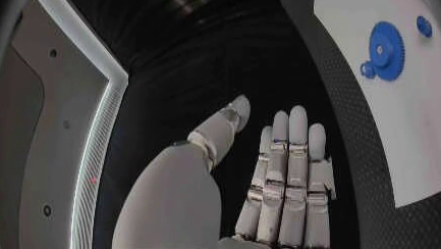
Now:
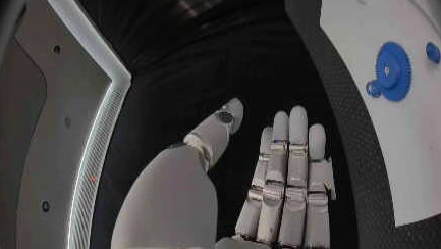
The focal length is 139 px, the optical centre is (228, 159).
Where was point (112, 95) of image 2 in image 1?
[110, 95]
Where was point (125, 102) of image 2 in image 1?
[123, 102]
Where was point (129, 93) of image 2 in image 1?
[127, 92]
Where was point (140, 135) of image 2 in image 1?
[138, 133]
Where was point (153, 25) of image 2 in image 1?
[148, 23]
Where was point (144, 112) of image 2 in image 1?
[142, 111]
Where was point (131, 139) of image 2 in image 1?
[130, 138]
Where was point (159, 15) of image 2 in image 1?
[154, 13]
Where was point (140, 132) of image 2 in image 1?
[138, 130]
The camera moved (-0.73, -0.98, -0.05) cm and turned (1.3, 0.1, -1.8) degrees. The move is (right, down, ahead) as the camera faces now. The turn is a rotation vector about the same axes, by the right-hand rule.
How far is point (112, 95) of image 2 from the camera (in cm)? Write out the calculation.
Match in image 1: (110, 95)
Lens distortion: too large to triangulate
Depth ≈ 138.4 cm
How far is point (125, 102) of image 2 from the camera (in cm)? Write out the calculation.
Match in image 1: (123, 102)
Lens distortion: too large to triangulate
Depth ≈ 149.3 cm
